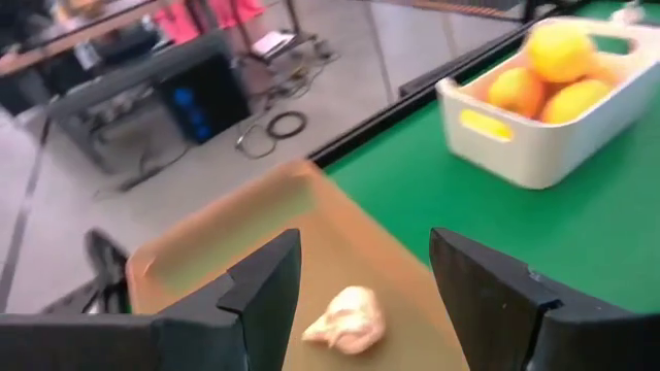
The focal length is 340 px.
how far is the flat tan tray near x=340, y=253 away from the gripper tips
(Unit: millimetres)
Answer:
220 mm
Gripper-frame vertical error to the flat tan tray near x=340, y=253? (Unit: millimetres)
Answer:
114 mm down
